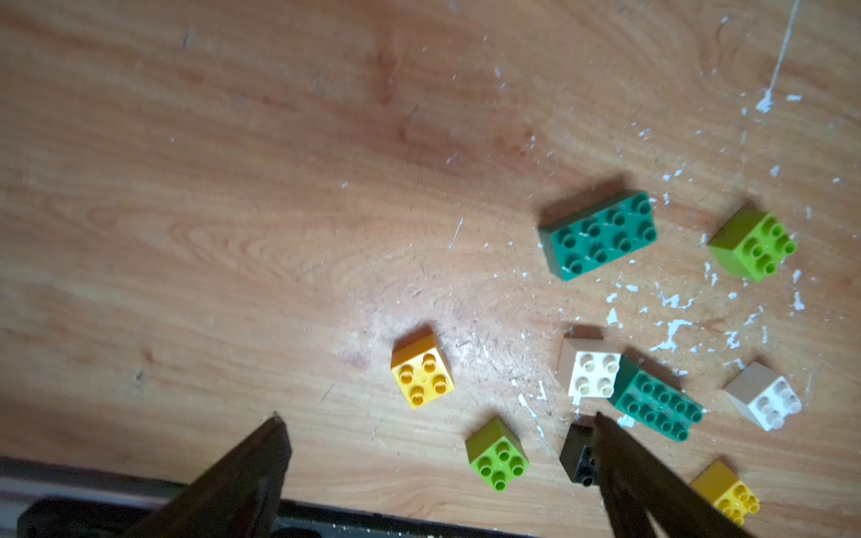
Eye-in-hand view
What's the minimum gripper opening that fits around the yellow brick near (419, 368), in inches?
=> 1.3 inches
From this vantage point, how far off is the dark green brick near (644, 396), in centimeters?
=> 21.3 centimeters
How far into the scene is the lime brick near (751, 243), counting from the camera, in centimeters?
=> 19.3 centimeters
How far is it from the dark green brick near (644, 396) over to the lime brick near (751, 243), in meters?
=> 0.116 meters
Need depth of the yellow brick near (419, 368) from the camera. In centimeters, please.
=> 19.2 centimeters
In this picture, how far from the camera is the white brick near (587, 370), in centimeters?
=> 20.0 centimeters
